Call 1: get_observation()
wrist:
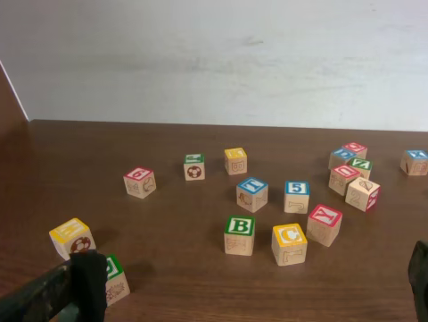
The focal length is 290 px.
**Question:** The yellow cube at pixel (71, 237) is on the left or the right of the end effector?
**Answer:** left

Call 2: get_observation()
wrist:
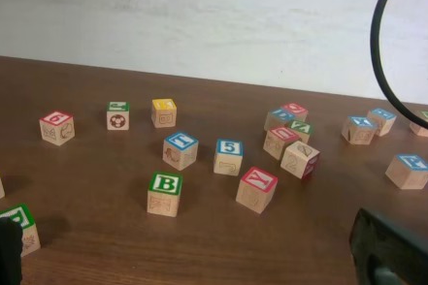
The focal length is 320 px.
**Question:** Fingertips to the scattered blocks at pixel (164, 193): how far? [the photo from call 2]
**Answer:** 0.213m

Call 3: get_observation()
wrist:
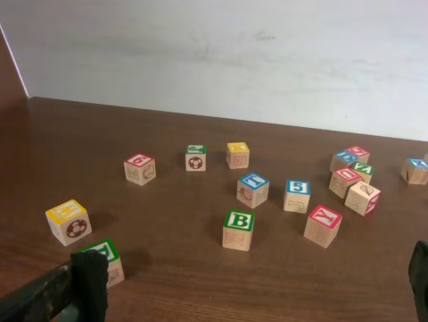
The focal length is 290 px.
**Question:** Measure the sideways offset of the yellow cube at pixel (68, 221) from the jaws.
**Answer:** left 0.187m

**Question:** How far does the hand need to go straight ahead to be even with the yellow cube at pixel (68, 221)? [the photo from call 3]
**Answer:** 0.168m

